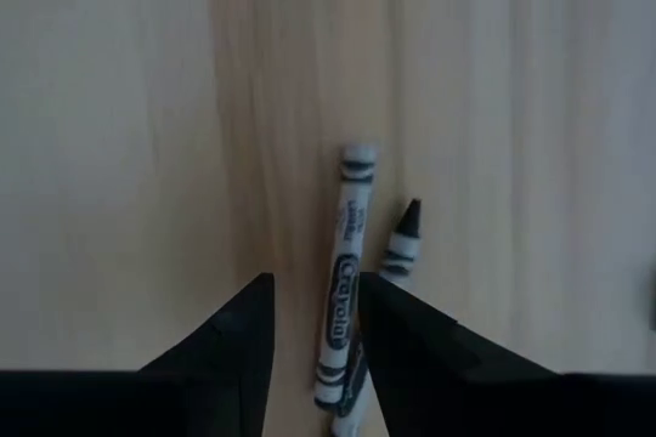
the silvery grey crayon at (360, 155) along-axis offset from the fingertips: 0.016 meters
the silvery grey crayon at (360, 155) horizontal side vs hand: right
